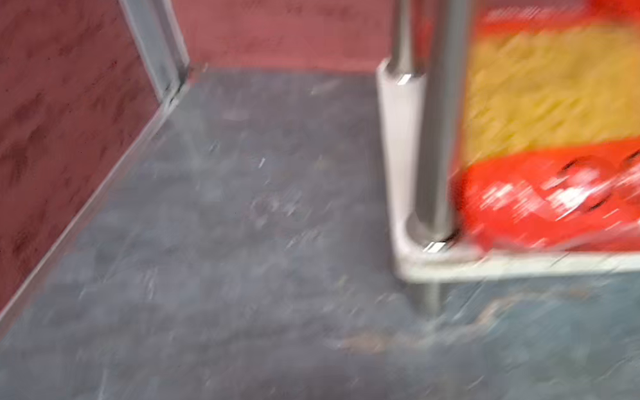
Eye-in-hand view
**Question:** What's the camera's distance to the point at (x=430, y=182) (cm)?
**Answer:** Around 19.3 cm.

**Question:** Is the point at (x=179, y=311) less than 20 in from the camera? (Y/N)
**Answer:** Y.

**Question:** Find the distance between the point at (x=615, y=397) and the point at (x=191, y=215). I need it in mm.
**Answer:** Around 305 mm.

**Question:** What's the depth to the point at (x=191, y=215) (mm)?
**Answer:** Around 353 mm.

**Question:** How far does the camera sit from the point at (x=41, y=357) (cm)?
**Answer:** Around 28.1 cm.

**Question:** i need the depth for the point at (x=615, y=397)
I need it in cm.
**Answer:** Around 21.6 cm.

